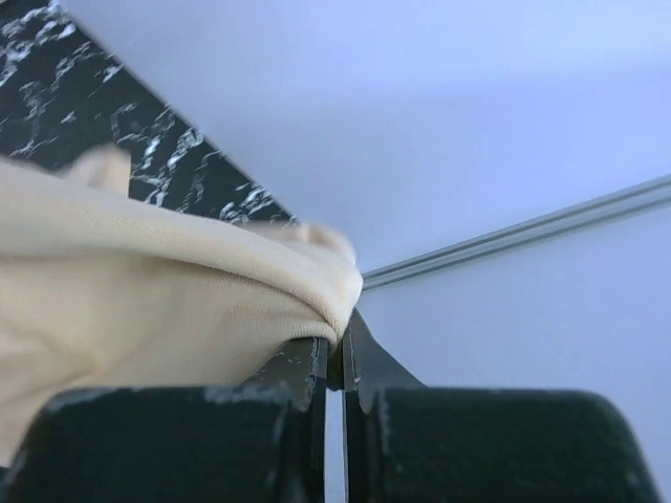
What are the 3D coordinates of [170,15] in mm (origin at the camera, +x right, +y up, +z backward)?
(-211, 300, -505)

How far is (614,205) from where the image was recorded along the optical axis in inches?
22.04

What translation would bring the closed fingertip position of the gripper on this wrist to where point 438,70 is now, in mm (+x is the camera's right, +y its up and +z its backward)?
(119, 239, -335)

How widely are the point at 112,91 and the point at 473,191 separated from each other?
0.528 meters

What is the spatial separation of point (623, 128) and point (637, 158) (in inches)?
2.14

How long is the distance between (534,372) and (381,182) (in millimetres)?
344

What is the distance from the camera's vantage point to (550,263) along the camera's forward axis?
1.930 ft

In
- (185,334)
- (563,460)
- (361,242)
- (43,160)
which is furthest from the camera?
(361,242)

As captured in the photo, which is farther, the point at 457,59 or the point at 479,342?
the point at 479,342

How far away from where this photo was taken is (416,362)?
64.9 cm

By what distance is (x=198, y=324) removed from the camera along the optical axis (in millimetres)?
128

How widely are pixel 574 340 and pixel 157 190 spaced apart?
22.77 inches

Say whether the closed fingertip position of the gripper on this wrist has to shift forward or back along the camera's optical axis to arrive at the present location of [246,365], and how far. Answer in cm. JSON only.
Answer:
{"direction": "back", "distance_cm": 3.2}

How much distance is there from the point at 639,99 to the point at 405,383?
0.548 metres

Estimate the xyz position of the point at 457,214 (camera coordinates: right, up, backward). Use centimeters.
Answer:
(18.9, 6.7, -65.9)

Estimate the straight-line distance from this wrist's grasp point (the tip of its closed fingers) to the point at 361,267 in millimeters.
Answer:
692

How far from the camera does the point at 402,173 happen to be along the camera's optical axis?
0.621m

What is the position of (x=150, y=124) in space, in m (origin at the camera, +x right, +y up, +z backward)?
(-0.271, 0.189, -0.583)

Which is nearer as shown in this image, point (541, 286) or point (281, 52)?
point (281, 52)

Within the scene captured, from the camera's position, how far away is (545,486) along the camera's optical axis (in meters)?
0.029

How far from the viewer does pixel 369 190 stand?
2.179ft

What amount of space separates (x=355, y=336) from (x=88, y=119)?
21.92 inches

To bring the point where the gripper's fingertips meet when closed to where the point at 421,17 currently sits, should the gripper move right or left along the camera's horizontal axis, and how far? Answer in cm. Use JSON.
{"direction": "right", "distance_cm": 9.1}

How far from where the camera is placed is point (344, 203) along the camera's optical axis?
70.3cm

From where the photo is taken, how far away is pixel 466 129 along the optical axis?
1.764 ft

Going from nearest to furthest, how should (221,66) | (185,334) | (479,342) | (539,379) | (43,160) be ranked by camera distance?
(185,334) < (43,160) < (539,379) < (221,66) < (479,342)

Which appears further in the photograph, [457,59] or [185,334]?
[457,59]
